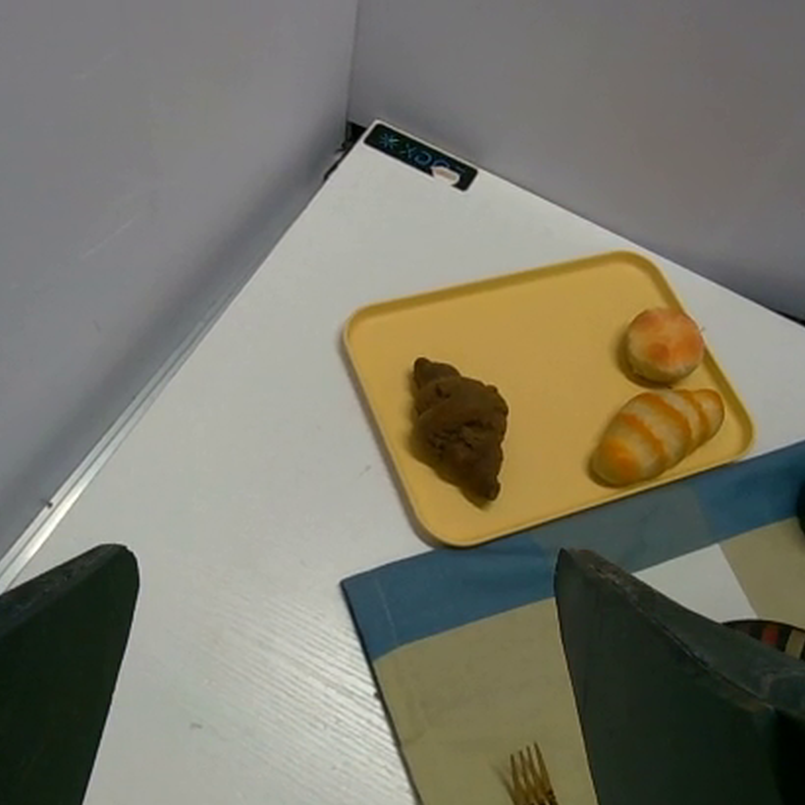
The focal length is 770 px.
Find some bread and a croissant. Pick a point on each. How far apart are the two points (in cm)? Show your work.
Bread: at (656, 427), depth ≈ 59.9 cm
Croissant: at (460, 413), depth ≈ 56.7 cm
Difference in the image plane ≈ 15.7 cm
Depth difference = 59.9 - 56.7 = 3.2 cm
Straight-line distance = √(difference in the image plane² + depth difference²) = √(15.7² + 3.2²) = 16.0 cm
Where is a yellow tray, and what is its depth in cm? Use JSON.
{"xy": [535, 332], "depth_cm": 66.4}
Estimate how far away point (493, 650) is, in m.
0.54
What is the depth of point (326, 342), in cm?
63.5
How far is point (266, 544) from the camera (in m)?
0.56
